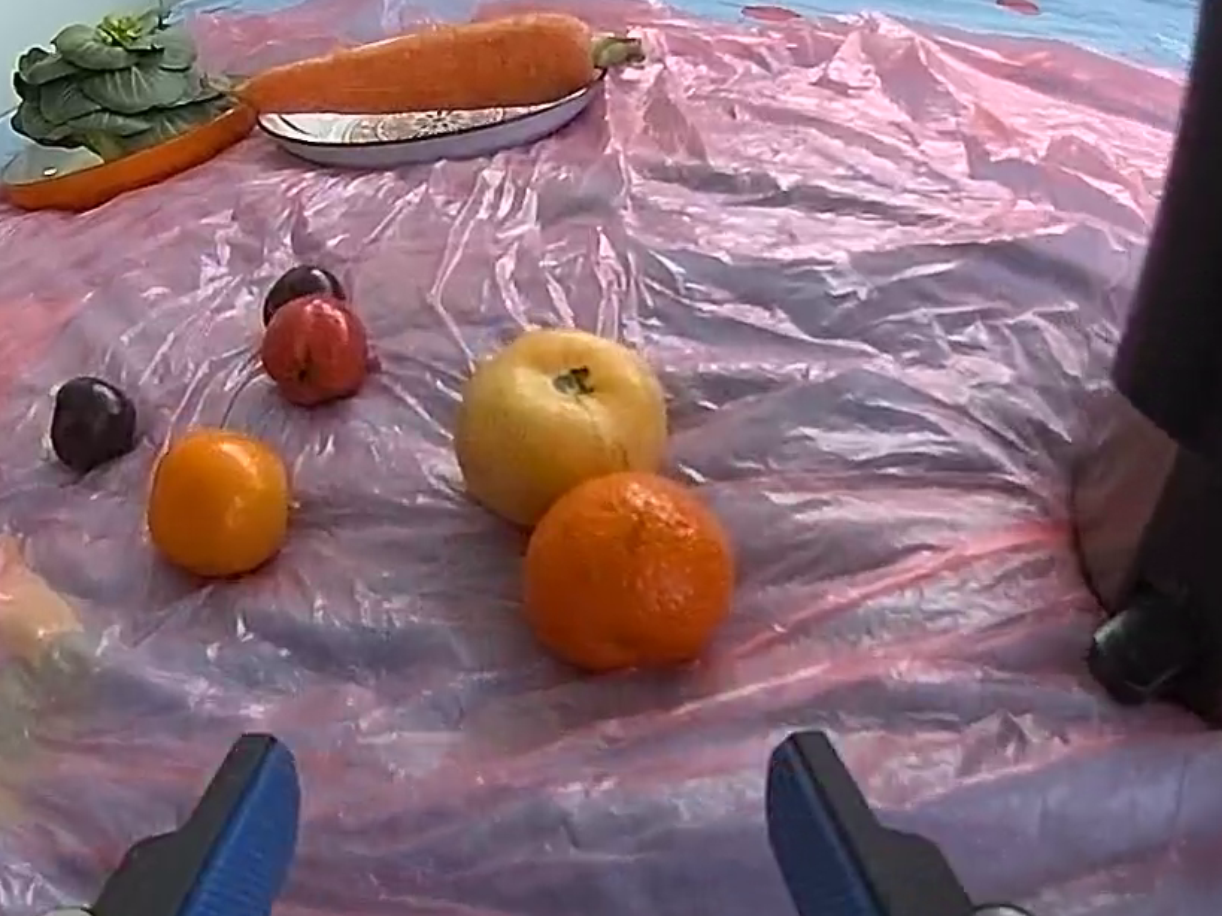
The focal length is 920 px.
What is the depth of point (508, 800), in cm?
16.5
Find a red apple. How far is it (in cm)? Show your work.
Pixel: (314, 352)
Opposite edges: (314, 296), (314, 405)
Apparent span = 405 - 296 = 109 px
Actual span ≈ 3.3 cm
Depth = focal length × actual span / apparent span = 920 × 3.3 / 109 = 27.9 cm
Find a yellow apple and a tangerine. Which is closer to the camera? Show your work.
Yellow apple: pixel (554, 413), depth ≈ 21.4 cm
Tangerine: pixel (628, 567), depth ≈ 18.4 cm
Comparison: 18.4 < 21.4
Closer to the camera: tangerine
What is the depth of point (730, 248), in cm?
28.9
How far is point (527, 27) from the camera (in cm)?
41.8
